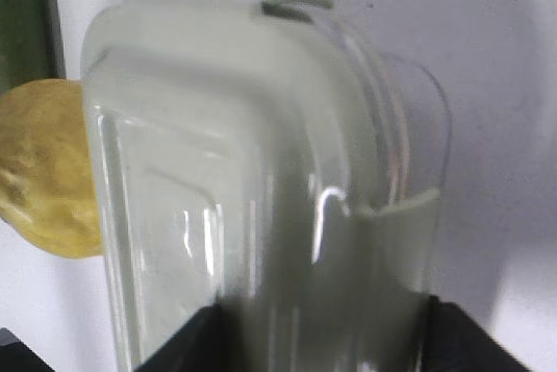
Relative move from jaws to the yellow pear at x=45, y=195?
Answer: Left 0.103 m, up 0.006 m, forward 0.083 m.
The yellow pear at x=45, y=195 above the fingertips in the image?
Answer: Yes.
